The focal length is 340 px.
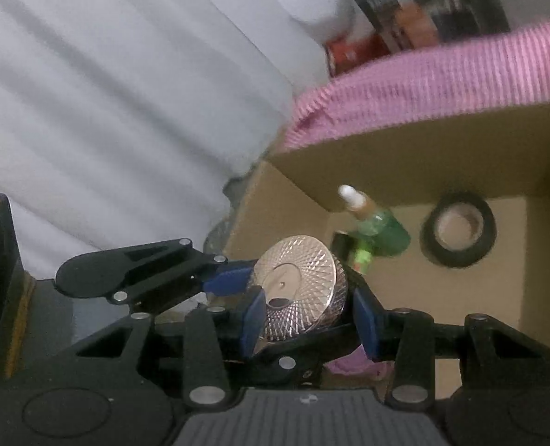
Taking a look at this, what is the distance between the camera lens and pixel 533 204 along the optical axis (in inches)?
9.14

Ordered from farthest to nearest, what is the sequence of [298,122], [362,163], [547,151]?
[298,122] > [362,163] > [547,151]

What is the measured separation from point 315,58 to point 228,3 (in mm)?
441

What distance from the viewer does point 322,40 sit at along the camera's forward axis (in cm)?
131.0

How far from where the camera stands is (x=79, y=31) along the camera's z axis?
2.948 ft

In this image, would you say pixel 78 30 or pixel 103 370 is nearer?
pixel 103 370

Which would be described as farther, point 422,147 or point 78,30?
point 78,30

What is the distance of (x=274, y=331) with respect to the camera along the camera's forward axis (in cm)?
13.0

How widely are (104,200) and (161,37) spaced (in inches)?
23.95

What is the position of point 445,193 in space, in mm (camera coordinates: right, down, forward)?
(149, -25, 280)

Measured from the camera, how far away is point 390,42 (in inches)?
39.00

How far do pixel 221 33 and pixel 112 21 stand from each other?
0.44 m

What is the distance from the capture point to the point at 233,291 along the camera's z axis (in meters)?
0.19

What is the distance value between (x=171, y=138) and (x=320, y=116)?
2.913 ft

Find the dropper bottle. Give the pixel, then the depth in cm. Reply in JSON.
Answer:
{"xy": [373, 230], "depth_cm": 27.7}

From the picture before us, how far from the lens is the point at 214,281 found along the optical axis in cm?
18.8

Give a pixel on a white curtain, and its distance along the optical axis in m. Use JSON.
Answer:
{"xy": [103, 58], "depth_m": 0.980}

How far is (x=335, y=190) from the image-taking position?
34.2cm

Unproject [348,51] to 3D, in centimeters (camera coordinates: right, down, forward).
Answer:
(27.1, -65.5, 119.5)
